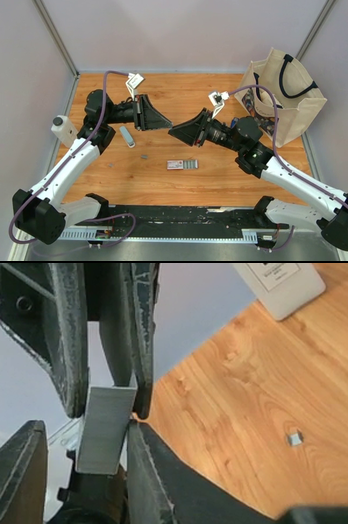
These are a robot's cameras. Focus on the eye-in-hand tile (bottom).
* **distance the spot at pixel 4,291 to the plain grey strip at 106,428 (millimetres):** 79
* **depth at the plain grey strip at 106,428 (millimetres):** 139
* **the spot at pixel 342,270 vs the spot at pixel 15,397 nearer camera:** spot at pixel 342,270
